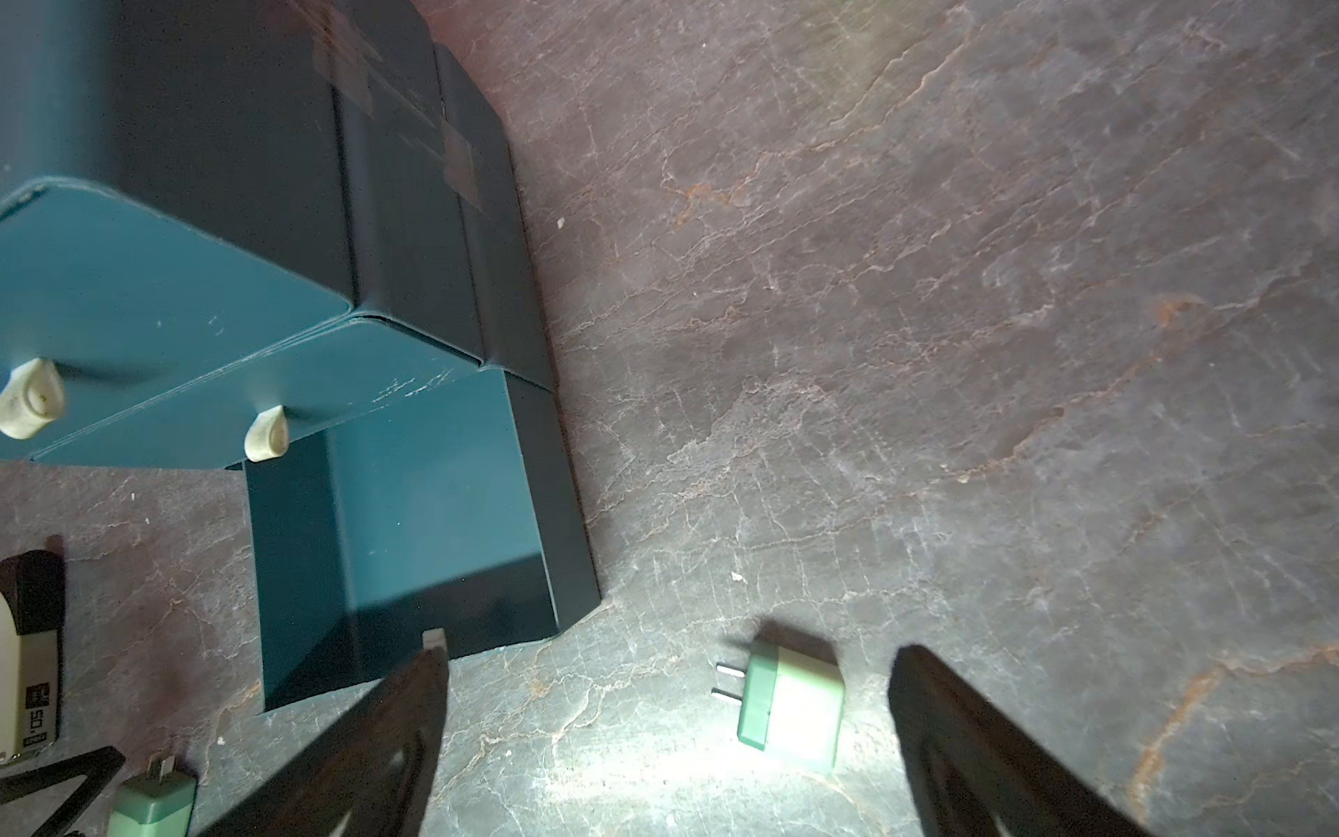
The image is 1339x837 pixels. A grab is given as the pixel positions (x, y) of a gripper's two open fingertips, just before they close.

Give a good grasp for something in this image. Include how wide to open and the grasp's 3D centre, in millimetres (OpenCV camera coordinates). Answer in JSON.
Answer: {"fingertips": [[725, 673], [860, 718]], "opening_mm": 68, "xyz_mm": [67, 137, 242]}

